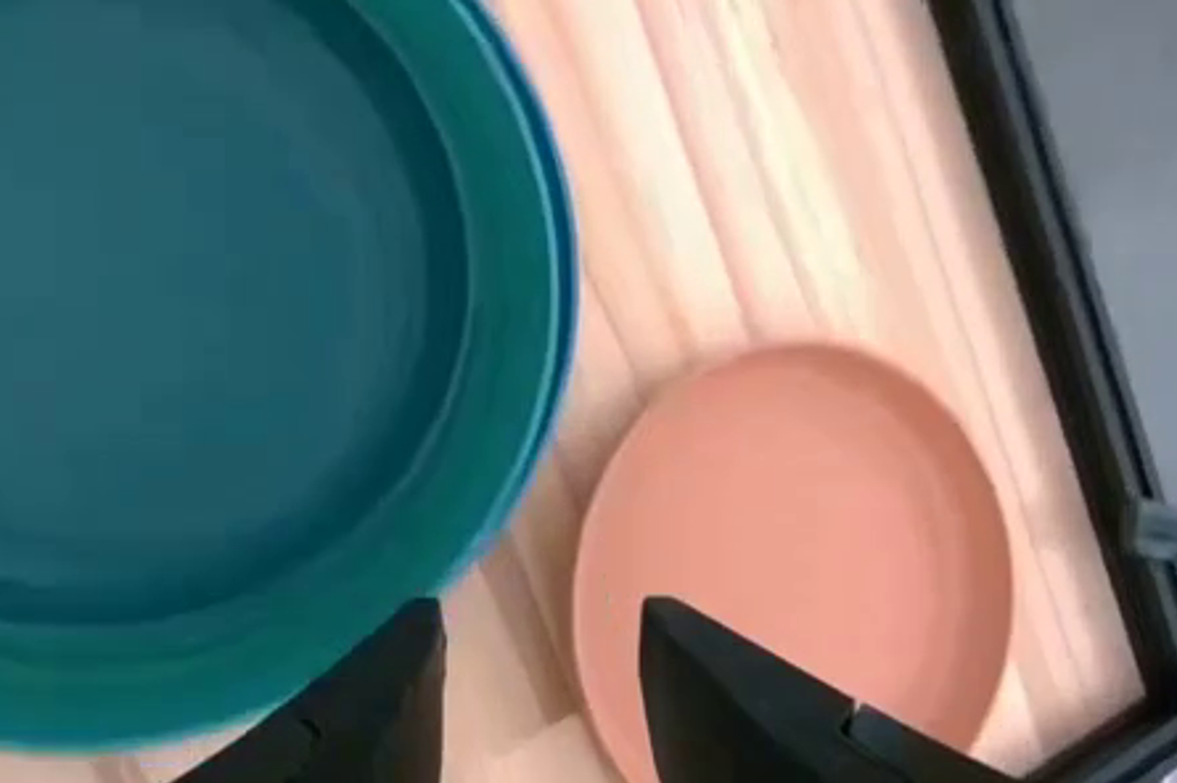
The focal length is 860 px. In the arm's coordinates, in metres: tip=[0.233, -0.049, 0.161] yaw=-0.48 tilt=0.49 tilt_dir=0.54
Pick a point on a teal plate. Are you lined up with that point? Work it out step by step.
Teal plate: pixel (104, 263)
Where the gripper would land: (386, 571)
Error right in the picture ≈ -0.075 m
Error up in the picture ≈ 0.084 m
Picture right, in the arm's axes = (cos(yaw), sin(yaw)) = (cos(-0.48), sin(-0.48)) = (0.887, -0.462)
Picture up, in the arm's axes = (-sin(yaw), cos(yaw)) = (0.462, 0.887)
Move = error right * picture right + error up * picture up = -0.075 * (0.887, -0.462) + 0.084 * (0.462, 0.887) = (-0.028, 0.109) m
Goal = tip + move = (0.233, -0.049) + (-0.028, 0.109) = (0.205, 0.060) m
Distance to move = sqrt((-0.028)^2 + 0.109^2) = 0.113 m
Lined up (within 0.02 m)? 0.113 >= 0.02, so no
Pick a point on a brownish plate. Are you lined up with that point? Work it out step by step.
Brownish plate: pixel (800, 511)
Where the gripper would land: (386, 571)
Error right in the picture ≈ 0.168 m
Error up in the picture ≈ 0.018 m
Picture right, in the arm's axes = (cos(yaw), sin(yaw)) = (cos(-0.48), sin(-0.48)) = (0.887, -0.462)
Picture up, in the arm's axes = (-sin(yaw), cos(yaw)) = (0.462, 0.887)
Move = error right * picture right + error up * picture up = 0.168 * (0.887, -0.462) + 0.018 * (0.462, 0.887) = (0.157, -0.062) m
Goal = tip + move = (0.233, -0.049) + (0.157, -0.062) = (0.390, -0.111) m
Distance to move = sqrt(0.157^2 + (-0.062)^2) = 0.169 m
Lined up (within 0.02 m)? 0.169 >= 0.02, so no
